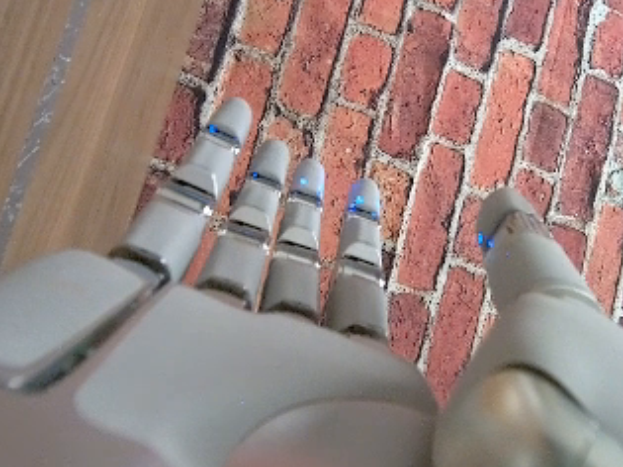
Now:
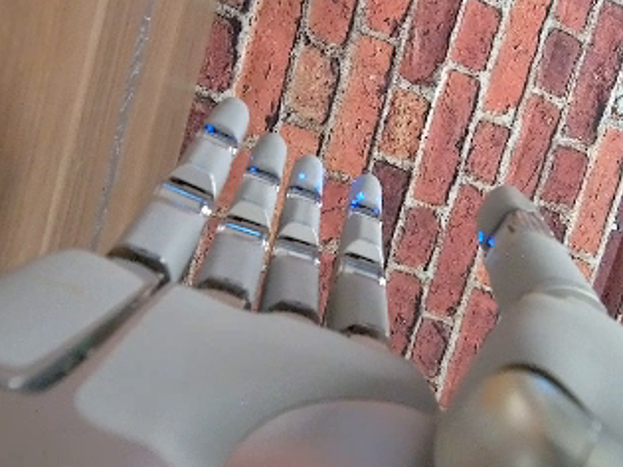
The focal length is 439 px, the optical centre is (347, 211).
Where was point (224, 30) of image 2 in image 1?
[186, 100]
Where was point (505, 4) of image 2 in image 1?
[486, 78]
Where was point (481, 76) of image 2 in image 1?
[466, 149]
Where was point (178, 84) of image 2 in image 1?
[129, 154]
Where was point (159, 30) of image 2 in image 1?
[87, 79]
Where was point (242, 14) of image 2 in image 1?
[207, 84]
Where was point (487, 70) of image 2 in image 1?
[472, 143]
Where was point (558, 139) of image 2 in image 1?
[553, 216]
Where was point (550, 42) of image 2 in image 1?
[536, 116]
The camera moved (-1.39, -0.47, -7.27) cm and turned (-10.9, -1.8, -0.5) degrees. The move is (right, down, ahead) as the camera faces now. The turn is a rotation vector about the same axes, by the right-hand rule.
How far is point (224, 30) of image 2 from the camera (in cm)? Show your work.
In image 1: (186, 100)
Lens distortion: small, but non-square pixels can throw off triangulation
Estimated depth ≈ 56.6 cm
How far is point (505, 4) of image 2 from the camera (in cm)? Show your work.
In image 1: (486, 78)
Lens distortion: small, but non-square pixels can throw off triangulation
Estimated depth ≈ 61.9 cm
